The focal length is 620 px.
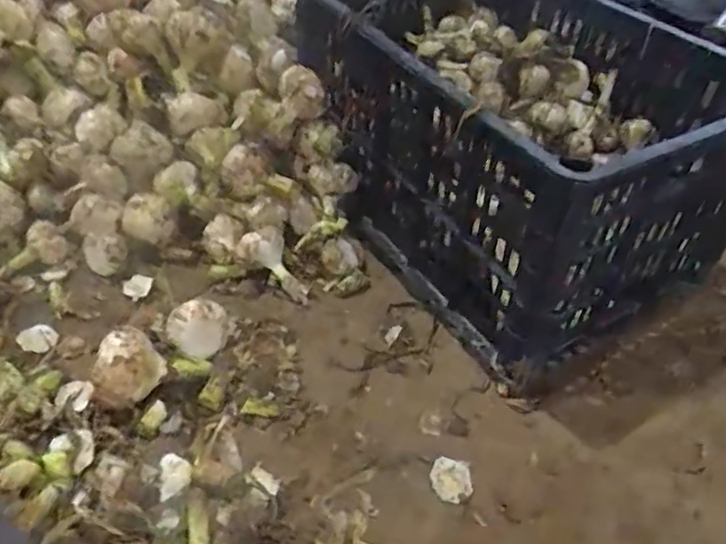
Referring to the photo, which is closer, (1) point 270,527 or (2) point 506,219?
(1) point 270,527

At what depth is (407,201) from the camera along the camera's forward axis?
24.89 inches

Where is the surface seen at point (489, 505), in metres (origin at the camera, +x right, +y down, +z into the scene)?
(0.102, 0.187, 0.487)

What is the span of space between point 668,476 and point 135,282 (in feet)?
1.772

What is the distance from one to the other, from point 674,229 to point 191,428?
46.7cm

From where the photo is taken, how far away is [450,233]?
57.2 cm

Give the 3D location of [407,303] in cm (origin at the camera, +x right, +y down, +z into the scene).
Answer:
(4.7, 3.3, 64.1)

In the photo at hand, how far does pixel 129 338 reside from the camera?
0.527m

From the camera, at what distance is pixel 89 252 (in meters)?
0.651

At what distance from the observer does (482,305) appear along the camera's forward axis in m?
0.577

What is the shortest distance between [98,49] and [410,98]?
0.416m

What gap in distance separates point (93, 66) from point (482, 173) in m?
0.501

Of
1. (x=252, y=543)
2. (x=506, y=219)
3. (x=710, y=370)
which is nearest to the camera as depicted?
(x=252, y=543)

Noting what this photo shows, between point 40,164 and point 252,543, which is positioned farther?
point 40,164

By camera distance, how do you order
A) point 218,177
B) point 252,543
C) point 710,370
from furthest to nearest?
point 218,177, point 710,370, point 252,543

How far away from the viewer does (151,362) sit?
536 mm

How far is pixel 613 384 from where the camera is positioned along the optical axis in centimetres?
56.7

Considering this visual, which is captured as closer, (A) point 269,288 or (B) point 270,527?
(B) point 270,527

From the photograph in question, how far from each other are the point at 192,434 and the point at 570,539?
0.318 meters

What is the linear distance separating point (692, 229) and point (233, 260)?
0.465 m

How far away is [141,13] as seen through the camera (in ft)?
2.378

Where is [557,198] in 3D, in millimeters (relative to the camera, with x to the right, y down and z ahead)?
(151, -57, 474)

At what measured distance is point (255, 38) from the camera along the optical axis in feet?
2.472
